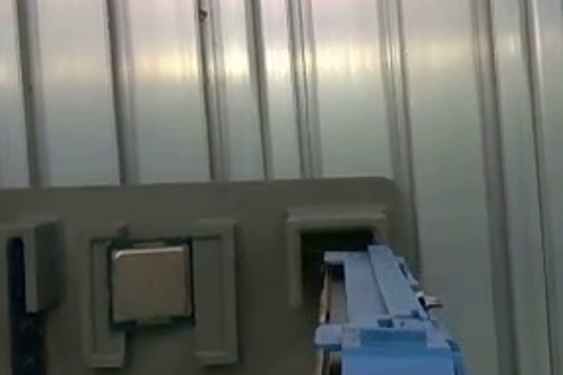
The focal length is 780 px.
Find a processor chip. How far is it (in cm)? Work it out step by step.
Position in the image: (150, 279)
Edges: (151, 242), (151, 324)
Size in pixels = 324 - 242 = 82 px
True size ≈ 3.4 cm
Distance from the camera = focal length · true size / size in pixels = 780 · 3.4 / 82 = 32.3 cm
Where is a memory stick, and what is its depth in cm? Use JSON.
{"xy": [24, 354], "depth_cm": 32.1}
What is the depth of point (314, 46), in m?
0.342
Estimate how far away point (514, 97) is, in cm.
34.2
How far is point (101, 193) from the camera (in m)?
0.334
